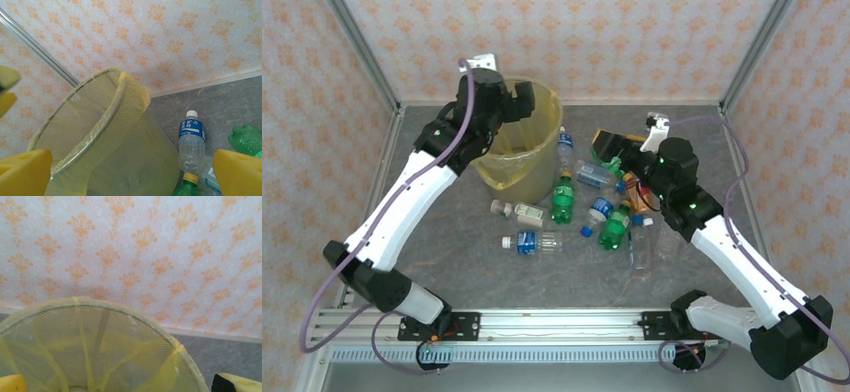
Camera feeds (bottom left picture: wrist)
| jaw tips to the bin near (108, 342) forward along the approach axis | 20.2 cm. |
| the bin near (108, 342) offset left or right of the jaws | Left by 1.6 cm. |
